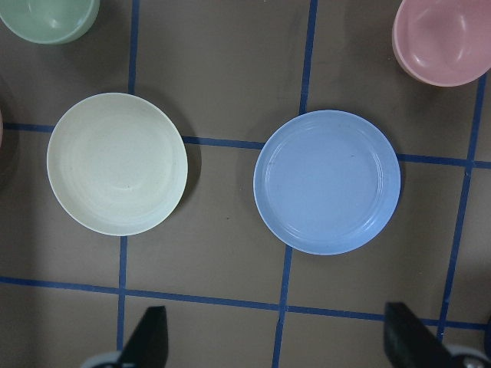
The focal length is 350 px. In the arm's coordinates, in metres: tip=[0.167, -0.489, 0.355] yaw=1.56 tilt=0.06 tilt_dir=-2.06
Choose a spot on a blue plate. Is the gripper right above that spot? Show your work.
Blue plate: pixel (327, 172)
Where the gripper would land: (269, 208)
Offset right in the image ≈ 0.083 m
Offset up in the image ≈ 0.049 m
Image right, in the arm's axes = (cos(yaw), sin(yaw)) = (cos(1.56), sin(1.56)) = (0.011, 1.000)
Image up, in the arm's axes = (-sin(yaw), cos(yaw)) = (-1.000, 0.011)
Move = offset right · image right + offset up · image up = 0.083 · (0.011, 1.000) + 0.049 · (-1.000, 0.011) = (-0.048, 0.084) m
New position = tip + move = (0.167, -0.489) + (-0.048, 0.084) = (0.119, -0.405) m
Length of the move = √((-0.048)² + 0.084²) = 0.097 m
Lined up (within 0.02 m)? 0.097 ≥ 0.02, so no
